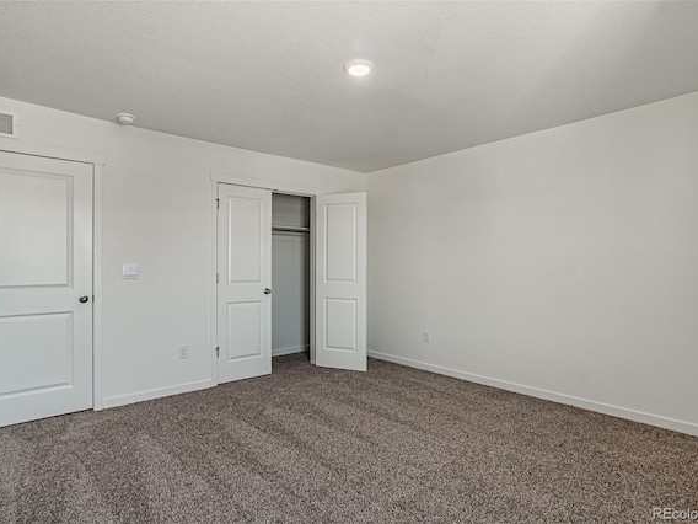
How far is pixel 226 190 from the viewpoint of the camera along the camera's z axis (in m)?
4.25

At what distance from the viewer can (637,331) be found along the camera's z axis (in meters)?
3.25

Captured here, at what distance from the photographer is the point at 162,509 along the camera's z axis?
2027 millimetres

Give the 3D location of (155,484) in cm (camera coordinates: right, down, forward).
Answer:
(-107, 123, 226)

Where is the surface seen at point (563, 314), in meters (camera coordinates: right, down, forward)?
(1.88, 0.46, 3.67)

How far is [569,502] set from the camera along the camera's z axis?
2140 mm

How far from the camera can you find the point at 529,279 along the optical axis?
3.92 m

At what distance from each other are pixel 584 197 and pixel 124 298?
4038mm

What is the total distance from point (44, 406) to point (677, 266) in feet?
16.1

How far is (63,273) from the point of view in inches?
129

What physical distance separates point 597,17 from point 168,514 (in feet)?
10.6

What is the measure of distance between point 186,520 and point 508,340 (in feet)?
10.4

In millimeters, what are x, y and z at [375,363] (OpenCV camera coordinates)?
(322, 1251, 5103)

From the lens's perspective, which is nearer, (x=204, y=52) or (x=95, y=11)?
(x=95, y=11)

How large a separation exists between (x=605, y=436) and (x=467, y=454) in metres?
1.10

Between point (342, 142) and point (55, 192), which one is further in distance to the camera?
point (342, 142)

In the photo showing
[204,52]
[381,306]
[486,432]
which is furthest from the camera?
[381,306]

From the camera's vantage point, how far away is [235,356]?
14.2 feet

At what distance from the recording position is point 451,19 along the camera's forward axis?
206 cm

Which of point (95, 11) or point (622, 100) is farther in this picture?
point (622, 100)

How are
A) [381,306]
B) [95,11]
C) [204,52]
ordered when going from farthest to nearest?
[381,306] → [204,52] → [95,11]

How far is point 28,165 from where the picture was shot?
3.11 metres

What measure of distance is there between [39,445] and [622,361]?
429 cm
